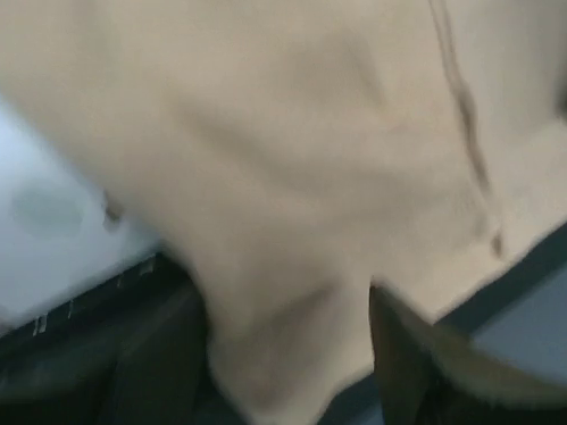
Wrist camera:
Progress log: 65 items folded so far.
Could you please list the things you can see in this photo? I can see a large piece of tan fabric, dark gripper fingers at the bottom edge, and blurry white, grey and dark areas behind them.
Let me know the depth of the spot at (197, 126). roughly 5.6 inches
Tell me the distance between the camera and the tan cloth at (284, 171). roughly 6.1 inches
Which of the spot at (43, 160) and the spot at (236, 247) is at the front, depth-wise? the spot at (43, 160)
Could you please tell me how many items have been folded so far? 65 items
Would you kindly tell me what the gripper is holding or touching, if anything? The fabric hangs down between the gripper's fingers, but the blur makes it hard to tell whether they are gripping it.
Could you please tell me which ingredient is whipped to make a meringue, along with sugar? Egg whites
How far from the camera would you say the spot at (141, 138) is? roughly 5.4 inches
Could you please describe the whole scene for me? The view is a blurry close-up dominated by soft, wrinkled material with a darker line, like a seam or fold, on its right side. Dark fingers reach in from the bottom edge. The background has a pale area on the left and darker patches lower down, but its details are unclear.
